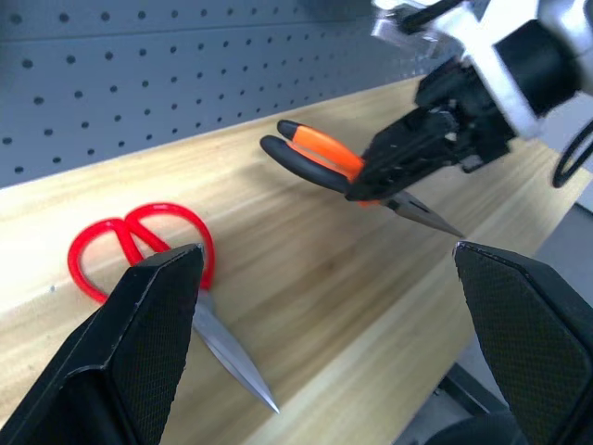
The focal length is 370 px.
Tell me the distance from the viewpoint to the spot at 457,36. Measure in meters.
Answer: roughly 0.175 m
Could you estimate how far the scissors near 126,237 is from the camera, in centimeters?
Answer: roughly 24.5 cm
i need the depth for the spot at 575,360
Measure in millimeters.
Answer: roughly 59 mm
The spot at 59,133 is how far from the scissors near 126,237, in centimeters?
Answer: roughly 9.6 cm
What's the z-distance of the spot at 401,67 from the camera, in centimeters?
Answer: roughly 54.0 cm
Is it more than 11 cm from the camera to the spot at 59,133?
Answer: yes
